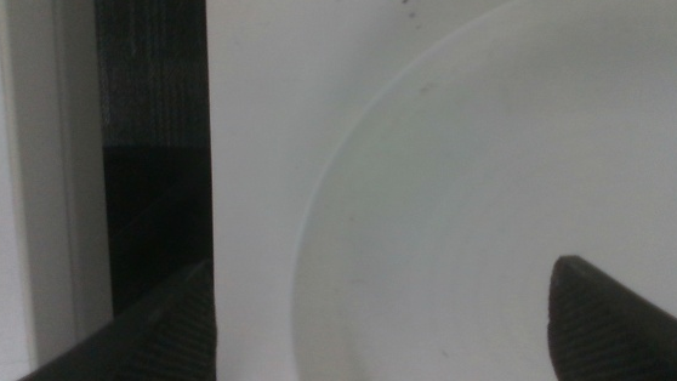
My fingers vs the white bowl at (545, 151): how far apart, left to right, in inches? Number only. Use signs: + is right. +1.9
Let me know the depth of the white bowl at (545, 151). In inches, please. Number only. 6.3
